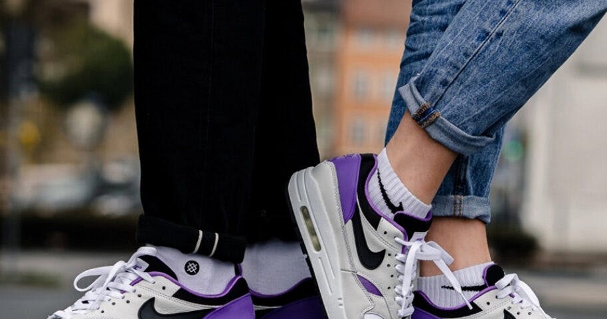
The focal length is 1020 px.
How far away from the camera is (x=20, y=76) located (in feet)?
30.1

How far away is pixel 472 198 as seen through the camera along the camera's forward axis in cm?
159

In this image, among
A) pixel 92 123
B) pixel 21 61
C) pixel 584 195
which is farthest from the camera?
pixel 92 123

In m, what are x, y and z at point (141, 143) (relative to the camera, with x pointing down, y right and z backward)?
(-0.02, -0.24, -1.49)

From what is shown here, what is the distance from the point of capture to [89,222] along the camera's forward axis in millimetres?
16266

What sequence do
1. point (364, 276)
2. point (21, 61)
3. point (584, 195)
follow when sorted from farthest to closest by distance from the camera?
point (584, 195)
point (21, 61)
point (364, 276)

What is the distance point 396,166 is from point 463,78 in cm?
16

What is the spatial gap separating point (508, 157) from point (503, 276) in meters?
17.5

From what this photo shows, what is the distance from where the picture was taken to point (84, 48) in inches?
1115

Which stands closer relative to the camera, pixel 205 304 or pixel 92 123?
pixel 205 304

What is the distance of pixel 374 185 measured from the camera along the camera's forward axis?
152 centimetres

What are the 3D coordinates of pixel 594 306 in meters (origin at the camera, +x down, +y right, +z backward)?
(1.13, 2.24, -7.80)

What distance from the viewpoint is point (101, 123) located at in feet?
103

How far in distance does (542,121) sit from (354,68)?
1502cm

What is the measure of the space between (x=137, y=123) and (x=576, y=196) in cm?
1902

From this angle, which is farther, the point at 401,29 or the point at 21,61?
the point at 401,29

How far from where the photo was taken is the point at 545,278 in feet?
41.0

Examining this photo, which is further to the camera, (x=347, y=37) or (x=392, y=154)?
(x=347, y=37)

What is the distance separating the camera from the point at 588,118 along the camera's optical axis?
19.5m

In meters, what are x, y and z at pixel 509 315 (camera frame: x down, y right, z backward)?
(0.24, 0.32, -1.57)

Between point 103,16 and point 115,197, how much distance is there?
10.8m

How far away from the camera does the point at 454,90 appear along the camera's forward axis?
4.80 feet

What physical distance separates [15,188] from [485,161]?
908 centimetres
